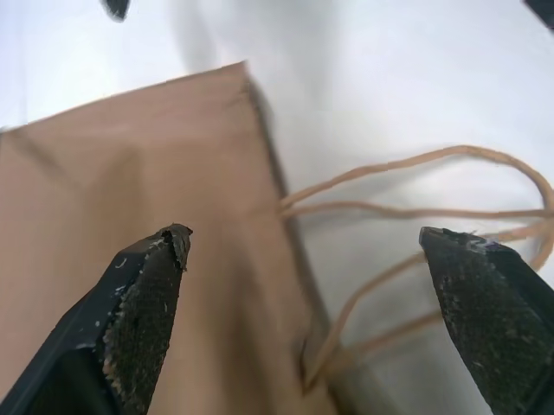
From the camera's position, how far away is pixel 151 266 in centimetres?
7.5

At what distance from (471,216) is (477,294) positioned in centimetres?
7.5

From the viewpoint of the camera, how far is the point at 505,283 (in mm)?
66

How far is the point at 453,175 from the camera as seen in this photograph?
144mm

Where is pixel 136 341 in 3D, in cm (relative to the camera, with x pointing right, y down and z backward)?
(-2.8, 2.6, -6.7)

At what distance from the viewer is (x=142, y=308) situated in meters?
0.069

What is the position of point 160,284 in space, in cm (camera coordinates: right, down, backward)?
(-2.7, 1.8, -8.1)

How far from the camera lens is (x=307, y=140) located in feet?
0.588

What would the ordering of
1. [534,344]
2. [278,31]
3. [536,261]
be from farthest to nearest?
[278,31]
[536,261]
[534,344]

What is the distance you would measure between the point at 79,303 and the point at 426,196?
0.133m

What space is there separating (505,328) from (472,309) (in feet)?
0.036

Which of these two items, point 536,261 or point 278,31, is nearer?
point 536,261

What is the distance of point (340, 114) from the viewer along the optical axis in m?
0.176

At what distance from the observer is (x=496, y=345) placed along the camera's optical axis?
0.222 ft

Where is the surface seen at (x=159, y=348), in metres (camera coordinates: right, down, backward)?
(-0.027, 0.032, -0.078)

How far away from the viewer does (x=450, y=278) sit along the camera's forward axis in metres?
0.086

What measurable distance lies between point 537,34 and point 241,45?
6.20 inches

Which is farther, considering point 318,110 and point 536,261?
point 318,110

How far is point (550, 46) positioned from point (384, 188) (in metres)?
0.089

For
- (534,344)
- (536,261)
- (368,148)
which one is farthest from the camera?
(368,148)

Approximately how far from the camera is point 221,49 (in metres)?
0.228

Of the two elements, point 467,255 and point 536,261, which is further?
point 536,261
